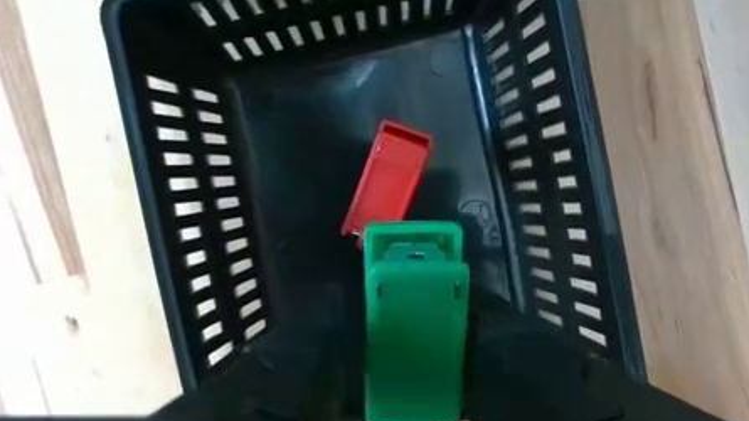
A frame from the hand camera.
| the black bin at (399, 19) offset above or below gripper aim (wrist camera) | 2.3 in up |
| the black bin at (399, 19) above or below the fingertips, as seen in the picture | above |
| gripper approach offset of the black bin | 3.3 in |
